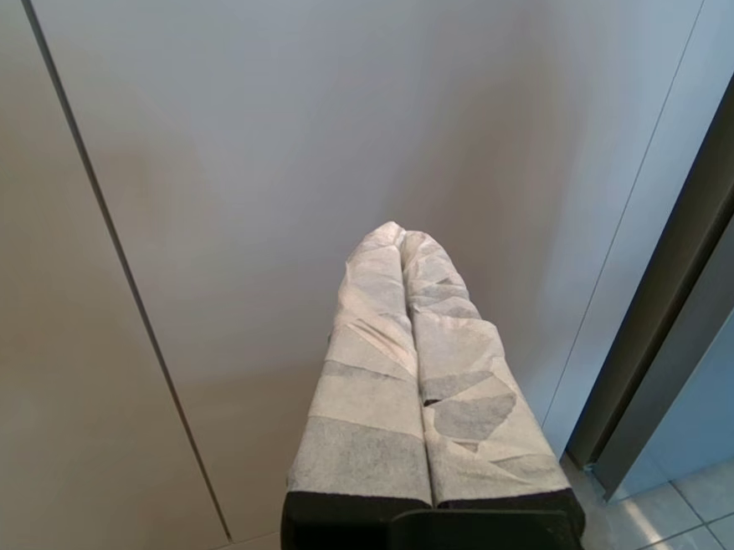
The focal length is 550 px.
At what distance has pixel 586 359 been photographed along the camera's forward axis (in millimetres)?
718

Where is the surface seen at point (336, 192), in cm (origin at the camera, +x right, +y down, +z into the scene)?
(-2.4, -6.0, 40.1)

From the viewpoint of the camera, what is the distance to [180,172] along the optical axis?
34.6 centimetres

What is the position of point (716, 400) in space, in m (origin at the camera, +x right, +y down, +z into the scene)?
(0.458, 0.166, 0.727)

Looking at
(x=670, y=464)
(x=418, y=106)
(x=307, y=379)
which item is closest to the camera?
(x=418, y=106)

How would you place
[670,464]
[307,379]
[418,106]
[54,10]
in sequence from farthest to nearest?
1. [670,464]
2. [307,379]
3. [418,106]
4. [54,10]

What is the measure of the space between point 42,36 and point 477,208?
0.33 meters

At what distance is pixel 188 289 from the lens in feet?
1.34

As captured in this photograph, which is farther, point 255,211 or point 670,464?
point 670,464

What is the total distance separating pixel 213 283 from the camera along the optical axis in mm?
415

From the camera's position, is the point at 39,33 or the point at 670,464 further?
the point at 670,464

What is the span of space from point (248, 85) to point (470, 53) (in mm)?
151

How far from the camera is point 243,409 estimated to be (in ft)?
1.73

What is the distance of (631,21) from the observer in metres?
0.40

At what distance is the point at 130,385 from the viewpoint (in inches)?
17.85

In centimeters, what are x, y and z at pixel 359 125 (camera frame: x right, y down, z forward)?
(-0.6, -10.2, 37.3)

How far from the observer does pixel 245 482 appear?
2.019 feet

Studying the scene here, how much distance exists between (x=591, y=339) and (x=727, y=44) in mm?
356

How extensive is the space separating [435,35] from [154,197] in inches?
8.24

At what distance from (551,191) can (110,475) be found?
1.620 feet

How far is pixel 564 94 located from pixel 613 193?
0.14 m

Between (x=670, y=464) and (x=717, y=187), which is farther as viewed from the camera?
(x=670, y=464)

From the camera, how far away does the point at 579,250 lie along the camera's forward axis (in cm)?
55.8
